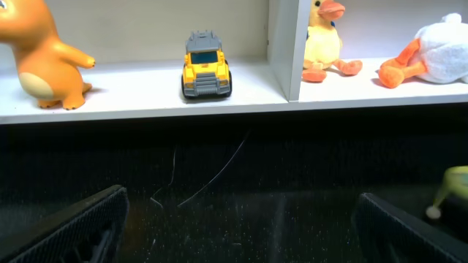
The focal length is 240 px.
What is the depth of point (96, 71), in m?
0.417
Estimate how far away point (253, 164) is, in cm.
34.0
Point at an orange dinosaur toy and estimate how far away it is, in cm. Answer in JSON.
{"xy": [47, 58], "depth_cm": 26.3}
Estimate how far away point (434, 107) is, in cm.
44.4
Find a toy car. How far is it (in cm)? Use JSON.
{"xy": [207, 79], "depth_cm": 27.4}
